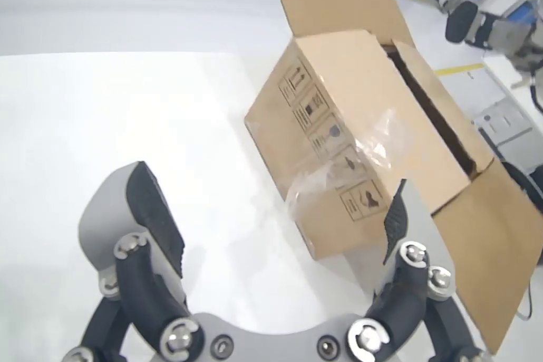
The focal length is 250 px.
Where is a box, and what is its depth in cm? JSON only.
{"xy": [350, 114], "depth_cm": 25.2}
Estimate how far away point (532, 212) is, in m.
0.338
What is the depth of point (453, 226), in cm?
24.2
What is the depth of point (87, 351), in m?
0.064
